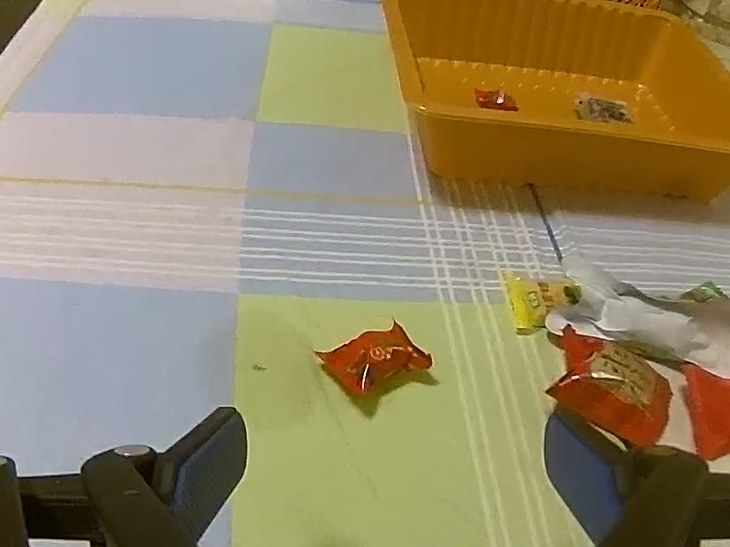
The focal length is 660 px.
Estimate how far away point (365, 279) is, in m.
0.324
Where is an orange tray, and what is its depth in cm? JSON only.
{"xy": [590, 162], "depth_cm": 38.0}
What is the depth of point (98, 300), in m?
0.284
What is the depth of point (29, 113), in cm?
37.3
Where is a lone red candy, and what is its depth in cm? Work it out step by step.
Pixel: (374, 360)
Edge pixels: (332, 379), (416, 345)
Apparent size = sqrt((416 - 332)^2 + (379 - 345)^2) = 91 px
Physical size ≈ 3.8 cm
Distance = focal length * physical size / apparent size = 660 * 3.8 / 91 = 27.6 cm
